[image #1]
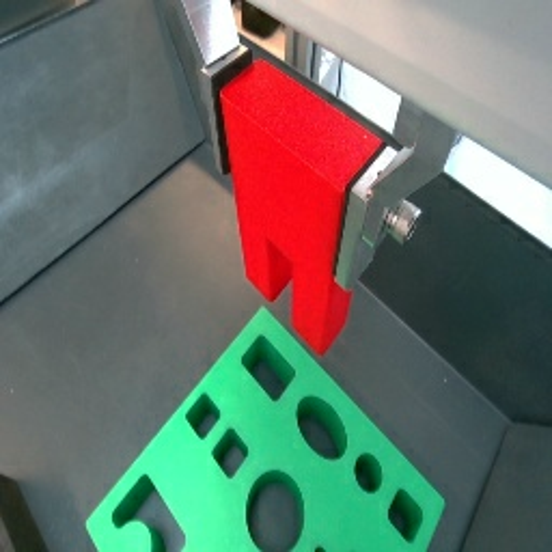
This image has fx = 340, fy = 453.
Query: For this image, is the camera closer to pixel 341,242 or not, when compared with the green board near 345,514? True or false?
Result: True.
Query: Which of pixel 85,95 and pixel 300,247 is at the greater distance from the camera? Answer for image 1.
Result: pixel 85,95
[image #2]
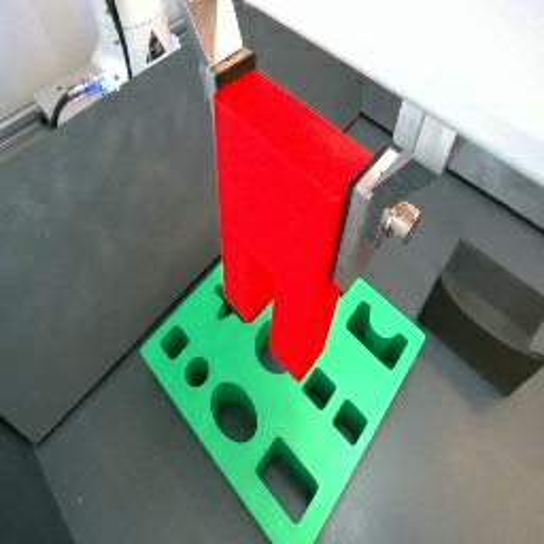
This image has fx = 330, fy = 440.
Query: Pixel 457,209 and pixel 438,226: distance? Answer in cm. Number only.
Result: 4.8
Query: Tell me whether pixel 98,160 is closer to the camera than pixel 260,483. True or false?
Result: False.
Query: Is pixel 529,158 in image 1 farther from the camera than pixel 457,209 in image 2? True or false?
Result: False.
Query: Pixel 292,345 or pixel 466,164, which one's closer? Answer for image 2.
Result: pixel 292,345
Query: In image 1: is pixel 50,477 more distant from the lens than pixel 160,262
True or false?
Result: False.
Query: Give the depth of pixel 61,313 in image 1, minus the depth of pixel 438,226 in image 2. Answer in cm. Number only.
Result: -7.8
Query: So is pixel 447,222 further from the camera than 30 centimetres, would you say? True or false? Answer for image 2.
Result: True.
